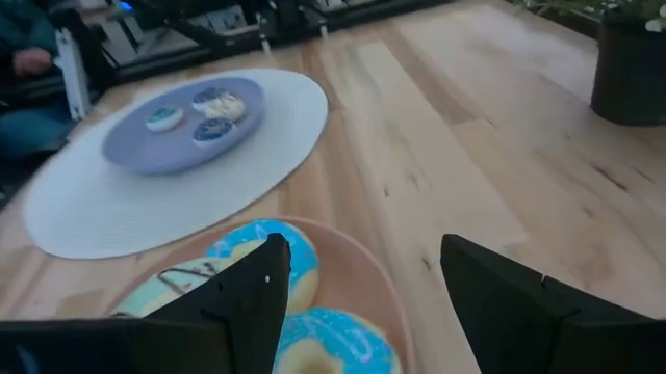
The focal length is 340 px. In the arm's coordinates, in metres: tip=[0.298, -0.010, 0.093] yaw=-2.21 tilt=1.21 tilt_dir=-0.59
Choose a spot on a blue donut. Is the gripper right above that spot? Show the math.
Blue donut: at (331, 342)
Going straight down, the gripper lands at: (379, 344)
Offset right in the picture ~ -0.023 m
Offset up in the picture ~ 0.002 m
Picture right, in the arm's axes = (cos(yaw), sin(yaw)) = (cos(-2.21), sin(-2.21)) = (-0.597, -0.803)
Picture up, in the arm's axes = (-sin(yaw), cos(yaw)) = (0.803, -0.597)
Move = offset right * picture right + offset up * picture up = -0.023 * (-0.597, -0.803) + 0.002 * (0.803, -0.597) = (0.015, 0.017) m
Target = tip + move = (0.298, -0.010) + (0.015, 0.017) = (0.313, 0.007) m
Length of the move = sqrt(0.015**2 + 0.017**2) = 0.023 m
Lined up (within 0.02 m)? 0.023 >= 0.02, so no
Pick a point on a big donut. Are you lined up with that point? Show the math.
Big donut: at (246, 238)
Going straight down, the gripper lands at: (379, 344)
Offset right in the picture ~ -0.080 m
Offset up in the picture ~ 0.076 m
Picture right, in the arm's axes = (cos(yaw), sin(yaw)) = (cos(-2.21), sin(-2.21)) = (-0.597, -0.803)
Picture up, in the arm's axes = (-sin(yaw), cos(yaw)) = (0.803, -0.597)
Move = offset right * picture right + offset up * picture up = -0.080 * (-0.597, -0.803) + 0.076 * (0.803, -0.597) = (0.109, 0.019) m
Target = tip + move = (0.298, -0.010) + (0.109, 0.019) = (0.407, 0.009) m
Length of the move = sqrt(0.109**2 + 0.019**2) = 0.111 m
Lined up (within 0.02 m)? 0.111 >= 0.02, so no
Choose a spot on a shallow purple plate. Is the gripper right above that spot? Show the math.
Shallow purple plate: at (149, 152)
Going straight down, the gripper lands at: (379, 344)
Offset right in the picture ~ -0.244 m
Offset up in the picture ~ 0.254 m
Picture right, in the arm's axes = (cos(yaw), sin(yaw)) = (cos(-2.21), sin(-2.21)) = (-0.597, -0.803)
Picture up, in the arm's axes = (-sin(yaw), cos(yaw)) = (0.803, -0.597)
Move = offset right * picture right + offset up * picture up = -0.244 * (-0.597, -0.803) + 0.254 * (0.803, -0.597) = (0.350, 0.044) m
Target = tip + move = (0.298, -0.010) + (0.350, 0.044) = (0.648, 0.034) m
Length of the move = sqrt(0.350**2 + 0.044**2) = 0.353 m
Lined up (within 0.02 m)? 0.353 >= 0.02, so no
